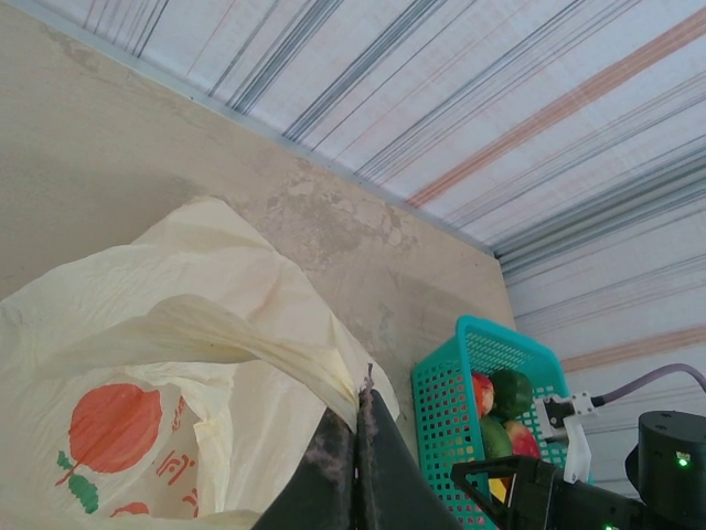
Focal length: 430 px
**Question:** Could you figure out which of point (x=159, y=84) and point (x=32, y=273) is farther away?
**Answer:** point (x=159, y=84)

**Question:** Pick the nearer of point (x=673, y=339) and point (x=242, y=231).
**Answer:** point (x=242, y=231)

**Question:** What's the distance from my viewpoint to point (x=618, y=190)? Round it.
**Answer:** 78 cm

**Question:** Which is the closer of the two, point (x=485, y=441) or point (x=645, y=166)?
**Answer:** point (x=485, y=441)

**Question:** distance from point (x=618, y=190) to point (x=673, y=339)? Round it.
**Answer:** 27 cm

